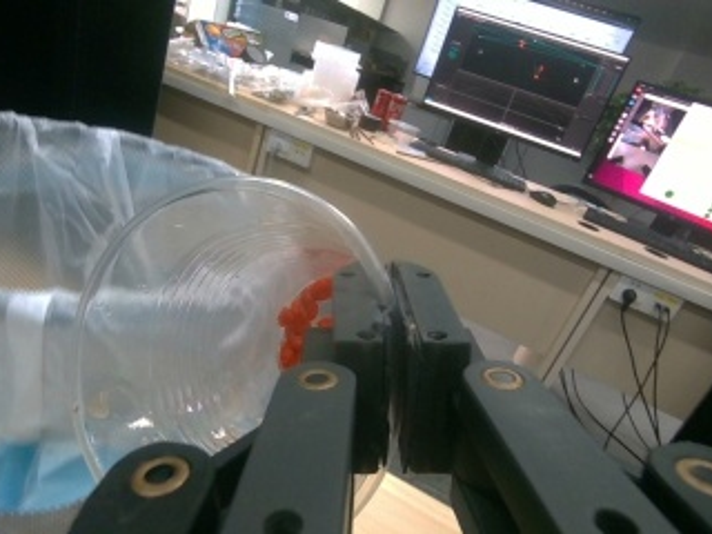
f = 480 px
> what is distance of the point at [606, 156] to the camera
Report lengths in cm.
It's 165.9 cm away.
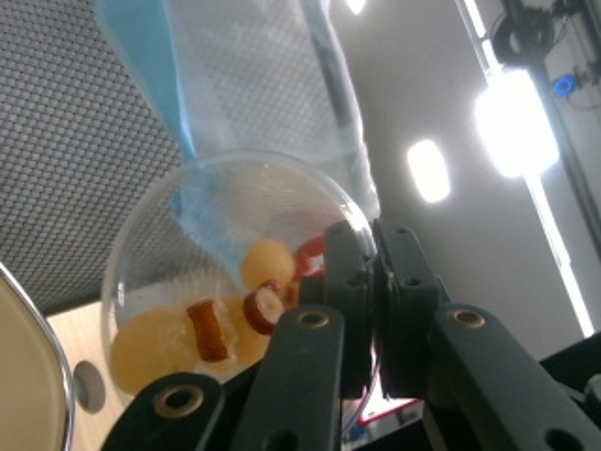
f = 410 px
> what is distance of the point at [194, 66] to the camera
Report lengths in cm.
It's 15.5 cm away.
